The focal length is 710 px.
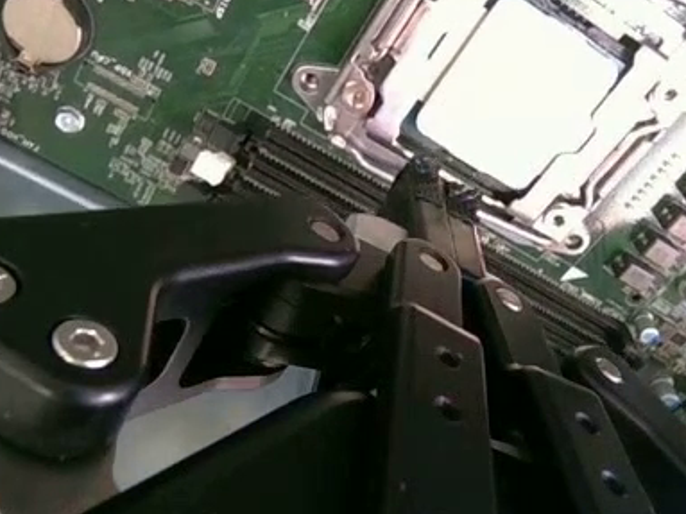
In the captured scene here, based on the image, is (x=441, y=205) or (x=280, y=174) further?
(x=280, y=174)

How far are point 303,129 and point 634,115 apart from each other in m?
0.09

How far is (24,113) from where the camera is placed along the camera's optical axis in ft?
0.67

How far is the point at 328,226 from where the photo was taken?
115mm

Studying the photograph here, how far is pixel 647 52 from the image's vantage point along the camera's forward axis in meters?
0.18

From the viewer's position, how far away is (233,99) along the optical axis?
0.20 m

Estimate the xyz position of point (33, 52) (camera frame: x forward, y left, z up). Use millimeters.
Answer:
(188, 81, 53)

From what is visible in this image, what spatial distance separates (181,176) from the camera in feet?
0.70

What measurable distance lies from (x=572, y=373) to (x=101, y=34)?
149 millimetres

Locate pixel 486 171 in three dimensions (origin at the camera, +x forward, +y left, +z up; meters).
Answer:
(0.197, -0.040, 0.024)

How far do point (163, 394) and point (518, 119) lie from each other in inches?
5.09

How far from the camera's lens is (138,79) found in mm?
197

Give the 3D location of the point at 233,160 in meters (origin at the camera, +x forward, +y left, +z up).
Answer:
(0.195, 0.029, 0.026)

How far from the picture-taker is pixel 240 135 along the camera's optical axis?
188 mm

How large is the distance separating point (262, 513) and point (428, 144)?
0.14 meters

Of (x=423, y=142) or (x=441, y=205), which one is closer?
(x=441, y=205)

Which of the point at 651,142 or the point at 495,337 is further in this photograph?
the point at 651,142

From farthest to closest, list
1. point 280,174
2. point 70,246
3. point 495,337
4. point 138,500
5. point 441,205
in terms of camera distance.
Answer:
point 280,174, point 441,205, point 495,337, point 70,246, point 138,500

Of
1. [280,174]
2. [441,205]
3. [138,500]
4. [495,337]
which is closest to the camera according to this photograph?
[138,500]

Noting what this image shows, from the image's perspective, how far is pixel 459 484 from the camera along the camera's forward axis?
71mm

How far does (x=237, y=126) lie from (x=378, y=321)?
0.327 feet

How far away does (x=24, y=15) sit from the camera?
0.18 meters

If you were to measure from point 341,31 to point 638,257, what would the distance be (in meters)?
0.11
